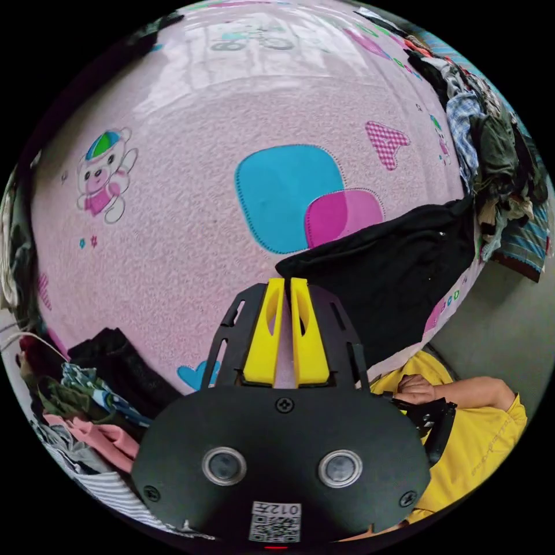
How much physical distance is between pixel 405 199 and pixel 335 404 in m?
0.382

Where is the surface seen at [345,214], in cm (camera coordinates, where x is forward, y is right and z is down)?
(23.6, 10.7, -10.8)

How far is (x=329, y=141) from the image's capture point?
0.188 meters

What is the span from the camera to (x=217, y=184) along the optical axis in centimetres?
18.2

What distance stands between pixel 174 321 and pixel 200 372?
0.123m

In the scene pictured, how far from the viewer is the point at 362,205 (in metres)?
0.236

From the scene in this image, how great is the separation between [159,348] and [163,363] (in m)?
0.043

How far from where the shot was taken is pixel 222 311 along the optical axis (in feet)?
0.806

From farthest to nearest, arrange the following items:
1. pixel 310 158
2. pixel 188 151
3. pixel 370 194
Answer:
pixel 370 194, pixel 310 158, pixel 188 151

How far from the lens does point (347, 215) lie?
237 mm

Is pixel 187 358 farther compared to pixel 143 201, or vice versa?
pixel 187 358

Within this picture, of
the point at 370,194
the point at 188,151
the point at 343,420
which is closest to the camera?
the point at 343,420

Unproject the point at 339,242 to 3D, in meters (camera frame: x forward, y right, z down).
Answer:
(0.242, 0.096, -0.062)

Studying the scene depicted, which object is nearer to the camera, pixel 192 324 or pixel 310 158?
pixel 310 158

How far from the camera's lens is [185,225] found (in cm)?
19.0

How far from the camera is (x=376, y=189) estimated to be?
0.753 feet

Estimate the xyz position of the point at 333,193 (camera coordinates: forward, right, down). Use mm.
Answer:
(220, 85, -135)

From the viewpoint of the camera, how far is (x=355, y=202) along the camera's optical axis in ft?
0.760

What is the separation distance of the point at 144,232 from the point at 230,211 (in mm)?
128

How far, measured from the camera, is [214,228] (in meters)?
0.202

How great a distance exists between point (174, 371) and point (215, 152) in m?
0.394

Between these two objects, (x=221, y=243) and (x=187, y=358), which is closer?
(x=221, y=243)

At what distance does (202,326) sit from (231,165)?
0.802 ft
